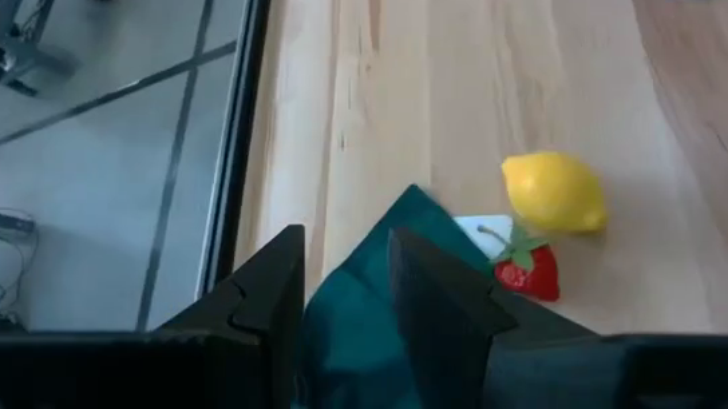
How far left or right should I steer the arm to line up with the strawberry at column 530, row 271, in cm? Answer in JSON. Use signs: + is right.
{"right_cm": 10.8}
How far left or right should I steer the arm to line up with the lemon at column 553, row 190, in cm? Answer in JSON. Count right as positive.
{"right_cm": 11.8}
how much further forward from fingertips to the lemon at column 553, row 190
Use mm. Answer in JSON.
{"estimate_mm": 119}
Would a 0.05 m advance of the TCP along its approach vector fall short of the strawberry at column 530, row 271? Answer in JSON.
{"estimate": true}
